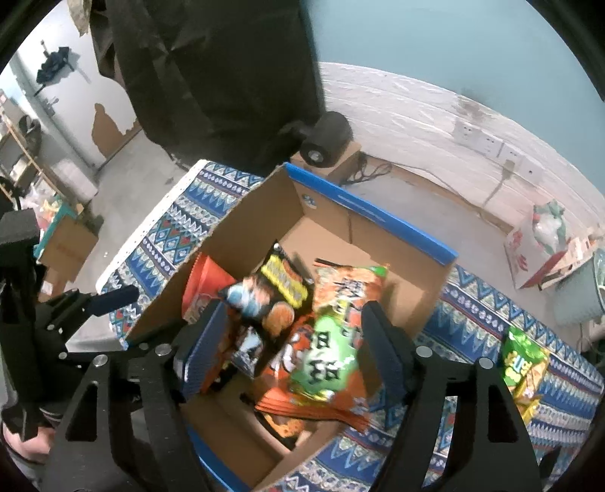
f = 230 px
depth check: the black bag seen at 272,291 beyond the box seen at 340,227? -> no
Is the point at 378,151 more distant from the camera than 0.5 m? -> yes
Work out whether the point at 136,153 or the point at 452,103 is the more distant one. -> The point at 136,153.
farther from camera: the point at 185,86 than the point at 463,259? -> no
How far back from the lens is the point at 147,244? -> Approximately 0.424 m.
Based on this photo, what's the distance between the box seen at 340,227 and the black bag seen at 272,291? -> Straight line: 0.136 m.
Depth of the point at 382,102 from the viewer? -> Around 0.650 m.
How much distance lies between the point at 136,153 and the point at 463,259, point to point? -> Approximately 2.244 m.
